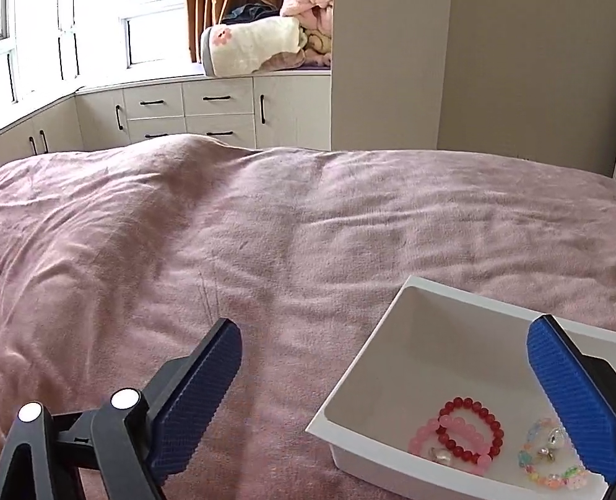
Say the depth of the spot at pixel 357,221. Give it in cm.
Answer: around 58.3 centimeters
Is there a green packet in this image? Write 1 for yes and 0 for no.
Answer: 0
